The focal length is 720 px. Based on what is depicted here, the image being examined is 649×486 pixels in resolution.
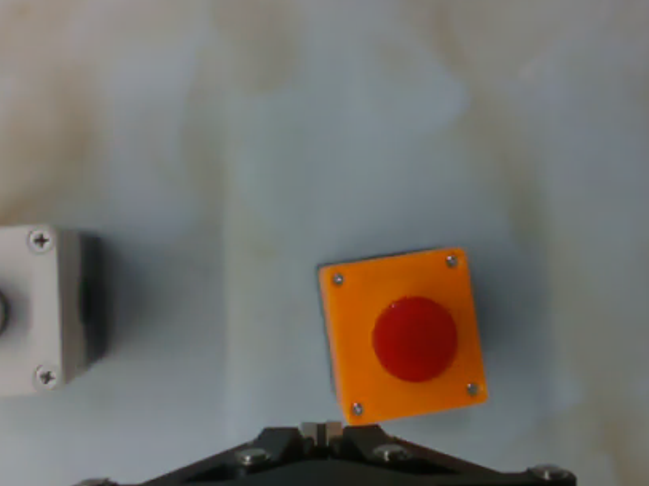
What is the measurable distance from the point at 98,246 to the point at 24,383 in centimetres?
10.0

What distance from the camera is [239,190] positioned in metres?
0.385

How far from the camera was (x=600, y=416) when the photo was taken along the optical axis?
15.77 inches

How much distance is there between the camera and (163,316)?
14.93 inches

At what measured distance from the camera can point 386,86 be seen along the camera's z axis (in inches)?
15.51

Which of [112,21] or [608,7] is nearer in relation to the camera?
[112,21]

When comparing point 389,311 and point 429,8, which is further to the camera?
point 429,8

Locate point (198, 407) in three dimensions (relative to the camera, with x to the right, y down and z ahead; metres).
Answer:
(-0.066, 0.086, 0.380)

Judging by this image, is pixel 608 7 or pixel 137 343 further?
pixel 608 7

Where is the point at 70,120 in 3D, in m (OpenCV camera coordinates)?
(-0.132, -0.064, 0.377)

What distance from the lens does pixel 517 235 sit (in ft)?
1.309

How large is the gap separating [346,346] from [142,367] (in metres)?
0.120

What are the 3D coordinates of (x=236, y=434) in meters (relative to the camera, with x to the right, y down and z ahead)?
(-0.046, 0.101, 0.381)

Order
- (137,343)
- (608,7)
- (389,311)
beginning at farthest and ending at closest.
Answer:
1. (608,7)
2. (137,343)
3. (389,311)

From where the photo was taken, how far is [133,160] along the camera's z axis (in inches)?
14.95

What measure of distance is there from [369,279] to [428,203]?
0.087 meters

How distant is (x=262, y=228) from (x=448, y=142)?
0.372 feet

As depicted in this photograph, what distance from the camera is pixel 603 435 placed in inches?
15.77

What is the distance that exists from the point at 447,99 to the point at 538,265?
0.105 m

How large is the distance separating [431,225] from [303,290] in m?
0.079

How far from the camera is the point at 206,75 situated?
385mm

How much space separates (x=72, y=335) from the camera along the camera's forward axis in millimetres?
321

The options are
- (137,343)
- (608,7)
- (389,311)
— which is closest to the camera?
(389,311)
